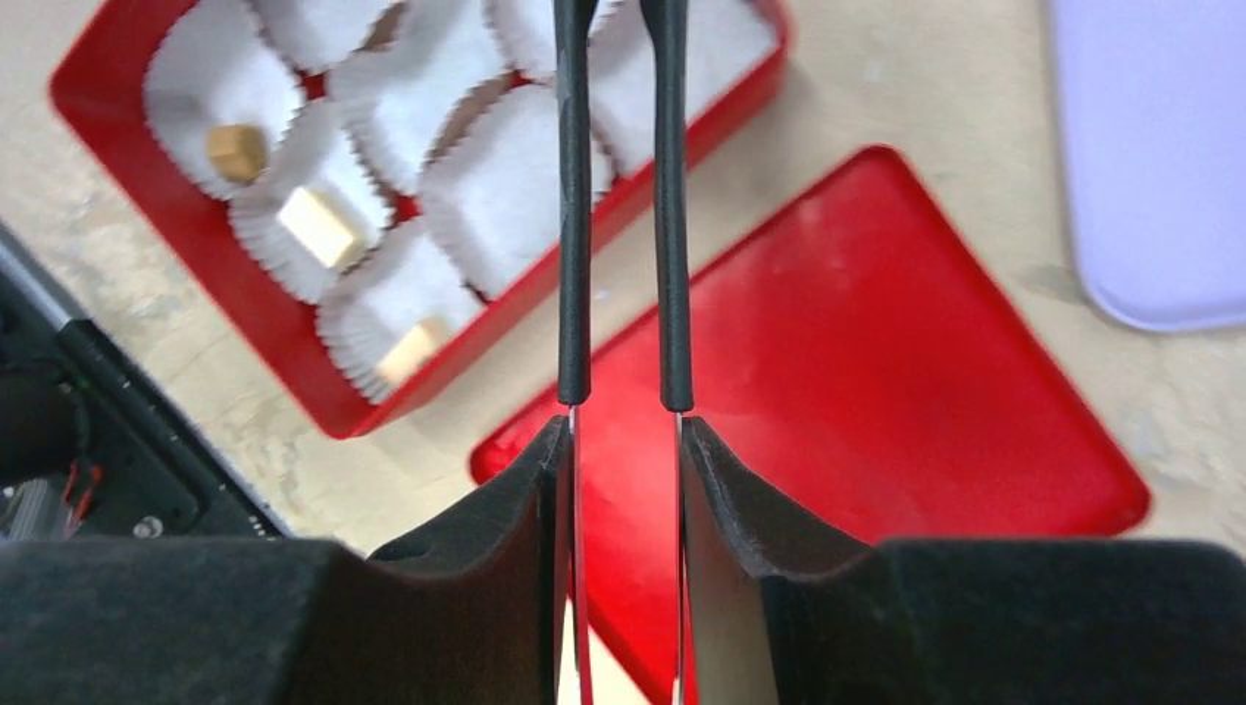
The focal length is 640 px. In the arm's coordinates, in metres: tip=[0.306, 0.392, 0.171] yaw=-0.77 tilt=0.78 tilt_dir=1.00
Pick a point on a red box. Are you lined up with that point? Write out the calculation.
Red box: pixel (97, 80)
Where the gripper would land, going straight down: (693, 353)
Gap right in the picture ≈ -0.255 m
Gap up in the picture ≈ 0.121 m
Picture right, in the arm's axes = (cos(yaw), sin(yaw)) = (cos(-0.77), sin(-0.77)) = (0.718, -0.696)
Picture up, in the arm's axes = (-sin(yaw), cos(yaw)) = (0.696, 0.718)
Move = gap right × picture right + gap up × picture up = -0.255 × (0.718, -0.696) + 0.121 × (0.696, 0.718) = (-0.099, 0.264) m
Target = tip + move = (0.306, 0.392) + (-0.099, 0.264) = (0.207, 0.656) m
Distance to move = √((-0.099)² + 0.264²) = 0.282 m
Lined up (within 0.02 m)? 0.282 ≥ 0.02, so no
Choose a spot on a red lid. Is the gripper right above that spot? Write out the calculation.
Red lid: pixel (889, 397)
Where the gripper would land, going straight down: (693, 353)
Gap right in the picture ≈ 0.087 m
Gap up in the picture ≈ -0.018 m
Picture right, in the arm's axes = (cos(yaw), sin(yaw)) = (cos(-0.77), sin(-0.77)) = (0.718, -0.696)
Picture up, in the arm's axes = (-sin(yaw), cos(yaw)) = (0.696, 0.718)
Move = gap right × picture right + gap up × picture up = 0.087 × (0.718, -0.696) + (-0.018) × (0.696, 0.718) = (0.050, -0.073) m
Target = tip + move = (0.306, 0.392) + (0.050, -0.073) = (0.356, 0.319) m
Distance to move = √(0.050² + (-0.073)²) = 0.088 m
Lined up (within 0.02 m)? 0.088 ≥ 0.02, so no
